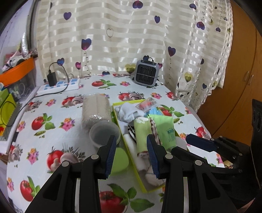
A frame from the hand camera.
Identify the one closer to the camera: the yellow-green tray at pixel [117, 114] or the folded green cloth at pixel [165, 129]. folded green cloth
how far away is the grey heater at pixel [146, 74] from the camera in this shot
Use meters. 0.479
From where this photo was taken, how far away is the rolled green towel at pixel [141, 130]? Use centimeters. 23.0
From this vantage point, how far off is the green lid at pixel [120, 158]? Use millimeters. 174
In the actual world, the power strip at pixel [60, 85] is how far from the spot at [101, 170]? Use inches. 20.0
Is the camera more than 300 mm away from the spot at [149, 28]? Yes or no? yes
